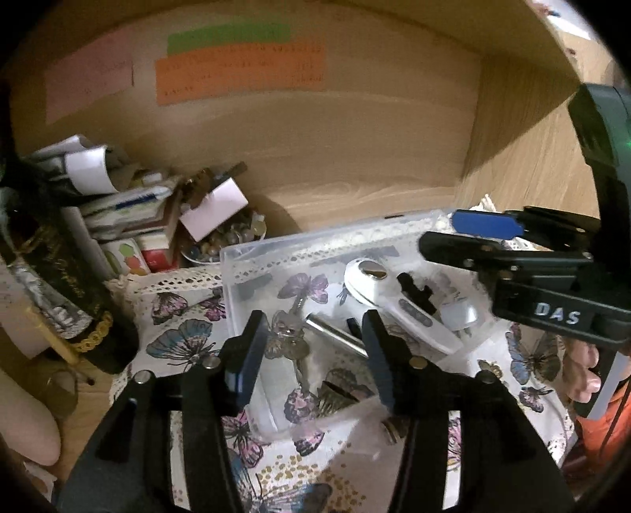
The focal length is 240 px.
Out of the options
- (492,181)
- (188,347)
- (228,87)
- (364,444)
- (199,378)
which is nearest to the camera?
(199,378)

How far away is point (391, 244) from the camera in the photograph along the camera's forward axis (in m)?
0.333

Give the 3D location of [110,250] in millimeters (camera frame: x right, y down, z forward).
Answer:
(-192, -4, 166)

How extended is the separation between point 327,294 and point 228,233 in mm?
128

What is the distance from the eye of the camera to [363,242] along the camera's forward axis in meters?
0.329

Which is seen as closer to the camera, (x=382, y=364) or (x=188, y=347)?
(x=382, y=364)

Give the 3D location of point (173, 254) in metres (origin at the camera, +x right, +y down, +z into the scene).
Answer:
(-0.149, 0.000, 0.222)

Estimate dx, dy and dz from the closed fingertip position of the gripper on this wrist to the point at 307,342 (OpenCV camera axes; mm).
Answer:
(-8, 46, 82)

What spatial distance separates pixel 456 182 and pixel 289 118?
370 mm

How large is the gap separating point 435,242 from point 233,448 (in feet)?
0.664

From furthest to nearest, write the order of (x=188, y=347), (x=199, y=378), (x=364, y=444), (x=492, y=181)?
(x=492, y=181) → (x=188, y=347) → (x=364, y=444) → (x=199, y=378)

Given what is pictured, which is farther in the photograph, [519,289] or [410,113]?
[410,113]

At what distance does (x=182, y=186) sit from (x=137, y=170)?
0.240 ft

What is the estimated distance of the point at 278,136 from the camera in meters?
0.280

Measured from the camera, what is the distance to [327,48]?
0.718 ft

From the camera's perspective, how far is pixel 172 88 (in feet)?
0.627

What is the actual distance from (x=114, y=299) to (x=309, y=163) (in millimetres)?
293

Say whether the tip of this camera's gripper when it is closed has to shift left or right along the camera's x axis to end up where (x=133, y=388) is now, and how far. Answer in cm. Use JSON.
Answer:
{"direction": "left", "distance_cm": 6.0}

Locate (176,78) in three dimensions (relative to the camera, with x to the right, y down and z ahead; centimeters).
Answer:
(-15.7, -20.0, 18.5)

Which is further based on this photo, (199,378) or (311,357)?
(311,357)

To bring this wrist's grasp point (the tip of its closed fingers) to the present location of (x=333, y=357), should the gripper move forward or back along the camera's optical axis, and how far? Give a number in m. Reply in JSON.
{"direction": "forward", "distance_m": 0.071}

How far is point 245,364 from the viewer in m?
0.077

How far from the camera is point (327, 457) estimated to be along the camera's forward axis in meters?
0.132

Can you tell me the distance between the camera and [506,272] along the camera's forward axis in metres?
0.077

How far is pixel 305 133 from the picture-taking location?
289 mm

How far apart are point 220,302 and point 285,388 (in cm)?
11.5

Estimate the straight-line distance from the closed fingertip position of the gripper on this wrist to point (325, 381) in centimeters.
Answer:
8.9
